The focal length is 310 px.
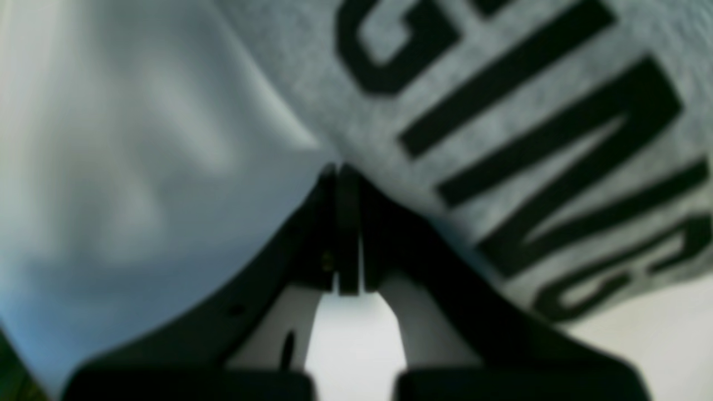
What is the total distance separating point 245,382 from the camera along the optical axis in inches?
1.46

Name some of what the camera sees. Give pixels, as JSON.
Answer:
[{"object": "lettered cloth", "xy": [501, 112]}]

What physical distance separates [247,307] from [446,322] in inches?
1.47

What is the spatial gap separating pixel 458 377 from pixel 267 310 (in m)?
0.036

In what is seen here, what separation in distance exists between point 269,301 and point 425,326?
3.4cm

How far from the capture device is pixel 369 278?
0.096 m

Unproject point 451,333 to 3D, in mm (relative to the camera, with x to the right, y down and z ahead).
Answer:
(17, 24, 54)

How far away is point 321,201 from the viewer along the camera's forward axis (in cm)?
9.3

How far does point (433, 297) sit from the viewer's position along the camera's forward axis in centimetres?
6.1

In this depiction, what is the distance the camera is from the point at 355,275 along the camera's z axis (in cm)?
9.5

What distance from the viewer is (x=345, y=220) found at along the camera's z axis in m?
0.092

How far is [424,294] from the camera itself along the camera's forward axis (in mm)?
65

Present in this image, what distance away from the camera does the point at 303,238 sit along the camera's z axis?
7.9 cm

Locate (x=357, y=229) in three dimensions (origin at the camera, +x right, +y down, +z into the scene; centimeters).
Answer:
(0.0, 0.8, 9.2)

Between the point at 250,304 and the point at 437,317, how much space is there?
0.036 meters
